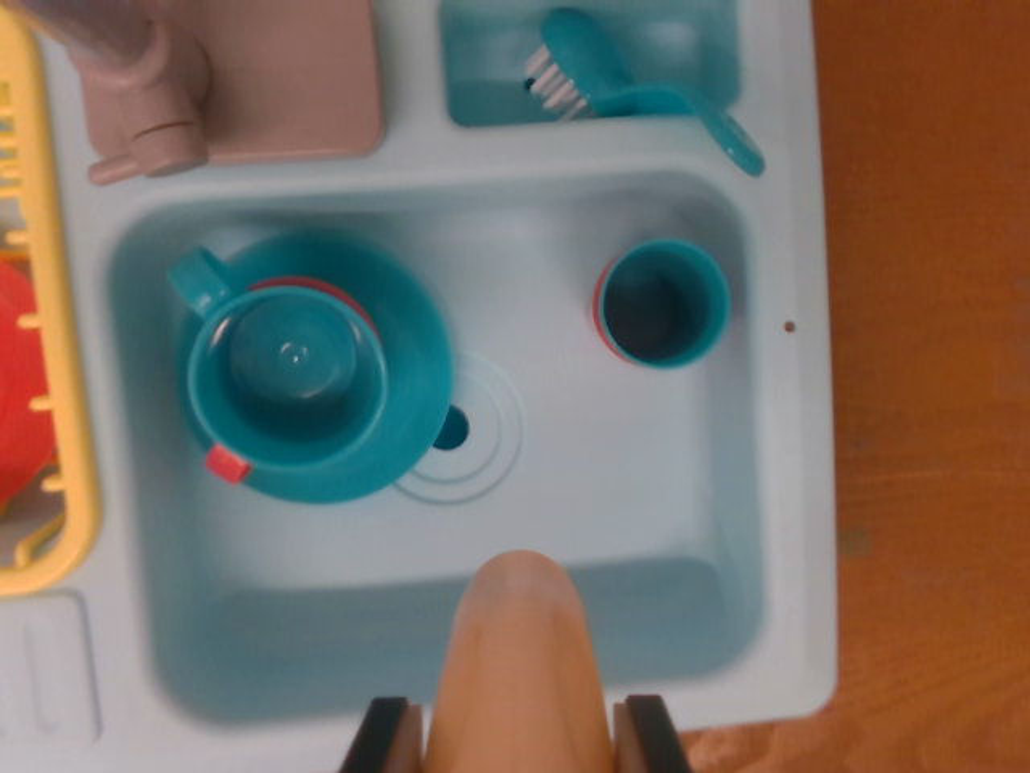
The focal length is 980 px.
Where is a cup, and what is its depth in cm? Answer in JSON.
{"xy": [287, 366], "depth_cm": 34.0}
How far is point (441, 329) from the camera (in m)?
0.362
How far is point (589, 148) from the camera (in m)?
0.306
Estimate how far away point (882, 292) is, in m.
0.418
